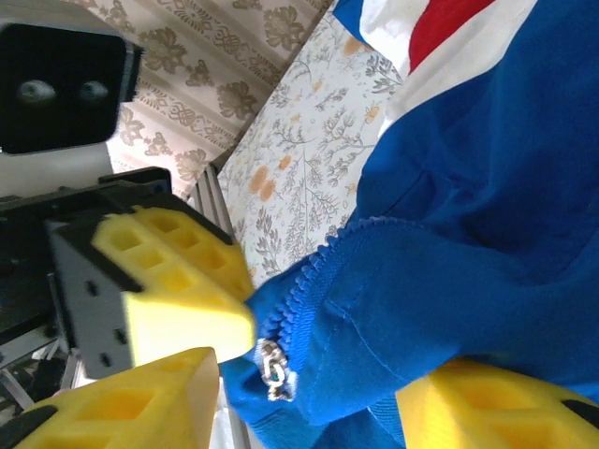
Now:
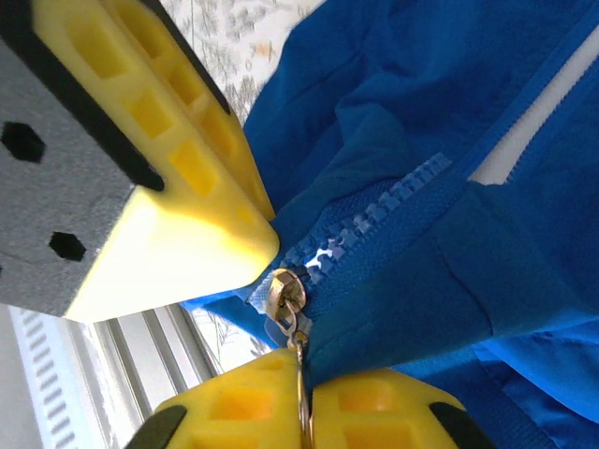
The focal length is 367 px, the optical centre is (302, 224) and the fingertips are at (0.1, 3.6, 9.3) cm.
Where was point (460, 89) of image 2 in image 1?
[537, 186]
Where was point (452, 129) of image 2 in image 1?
[549, 235]
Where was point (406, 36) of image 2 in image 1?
[465, 143]
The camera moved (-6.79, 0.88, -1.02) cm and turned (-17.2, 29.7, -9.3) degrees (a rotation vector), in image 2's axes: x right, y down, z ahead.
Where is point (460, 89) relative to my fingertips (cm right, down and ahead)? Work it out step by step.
Match in image 1: (537, 186)
Lens distortion: small
With the camera's turn undone = (537, 186) rotated by (17.2, -29.7, 9.3) degrees = (338, 103)
Shift in x = 338 - 460 = -122 px
Pixels from centre = 338 - 302 = 36 px
Depth = (focal length * move right - pixels from centre * move ahead) / shift = (367 * (-6.79) - 36 * (-1.02)) / (-122) = (-2491.93 - (-36.72)) / (-122) = -2455.21 / (-122) = 20.1 cm
Right of the camera = (x - centre x) * depth / focal length = (460 - 302) * 20.1 / 367 = 8.7 cm
Down from the camera = (y - centre y) * depth / focal length = (89 - 224) * 20.1 / 367 = -7.4 cm
Offset = (right, down, depth) - fingertips = (8.7, -7.4, 20.1) - (0.1, 3.6, 9.3) = (8.6, -11.0, 10.8) cm
Between the fingers? no
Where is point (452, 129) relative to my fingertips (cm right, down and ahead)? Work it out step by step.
Match in image 1: (549, 235)
Lens distortion: small
With the camera's turn undone = (549, 235) rotated by (17.2, -29.7, 9.3) degrees = (336, 148)
Shift in x = 336 - 452 = -116 px
Pixels from centre = 336 - 302 = 34 px
Depth = (focal length * move right - pixels from centre * move ahead) / shift = (367 * (-6.79) - 34 * (-1.02)) / (-116) = (-2491.93 - (-34.68)) / (-116) = -2457.25 / (-116) = 21.2 cm
Right of the camera = (x - centre x) * depth / focal length = (452 - 302) * 21.2 / 367 = 8.7 cm
Down from the camera = (y - centre y) * depth / focal length = (129 - 224) * 21.2 / 367 = -5.5 cm
Offset = (right, down, depth) - fingertips = (8.7, -5.5, 21.2) - (0.1, 3.6, 9.3) = (8.6, -9.1, 11.9) cm
Between the fingers? no
